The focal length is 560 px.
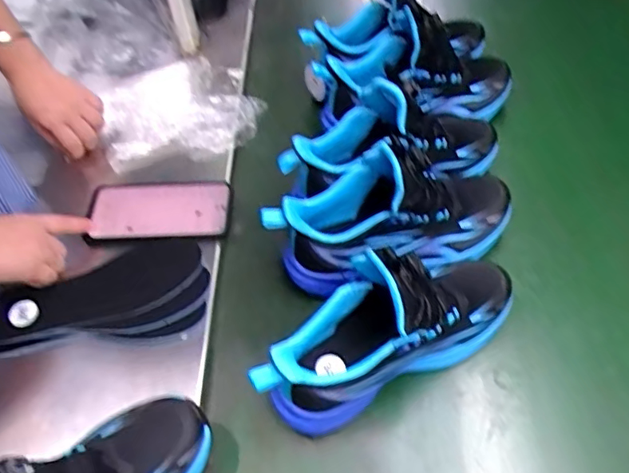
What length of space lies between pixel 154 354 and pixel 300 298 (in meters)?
0.16

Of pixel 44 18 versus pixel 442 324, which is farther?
pixel 44 18

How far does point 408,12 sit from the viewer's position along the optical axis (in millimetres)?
634

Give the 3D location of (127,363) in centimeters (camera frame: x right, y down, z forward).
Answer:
(-18.4, 12.4, 54.8)

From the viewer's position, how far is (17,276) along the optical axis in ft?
1.76

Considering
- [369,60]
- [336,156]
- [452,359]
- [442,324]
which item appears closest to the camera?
[442,324]

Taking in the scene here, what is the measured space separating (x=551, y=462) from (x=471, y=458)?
0.226 feet

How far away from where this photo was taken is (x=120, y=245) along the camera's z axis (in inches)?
24.40

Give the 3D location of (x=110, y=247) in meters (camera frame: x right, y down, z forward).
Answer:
(-0.227, 0.012, 0.619)

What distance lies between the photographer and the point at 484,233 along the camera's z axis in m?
0.59

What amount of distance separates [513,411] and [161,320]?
1.140 feet

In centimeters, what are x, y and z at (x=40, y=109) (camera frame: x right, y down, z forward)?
(-35.2, -16.3, 71.7)

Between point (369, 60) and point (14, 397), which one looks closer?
point (14, 397)

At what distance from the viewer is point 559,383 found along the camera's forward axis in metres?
0.52

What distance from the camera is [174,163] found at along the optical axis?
709mm

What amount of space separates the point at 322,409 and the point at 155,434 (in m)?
0.14

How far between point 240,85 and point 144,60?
0.14m

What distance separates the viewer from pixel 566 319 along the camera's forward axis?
1.845 ft

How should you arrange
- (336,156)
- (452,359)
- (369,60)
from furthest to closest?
(369,60), (336,156), (452,359)

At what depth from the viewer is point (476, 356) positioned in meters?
0.54

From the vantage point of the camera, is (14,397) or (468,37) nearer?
(14,397)

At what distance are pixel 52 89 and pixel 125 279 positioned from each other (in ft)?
0.87

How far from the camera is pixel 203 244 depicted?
24.29 inches
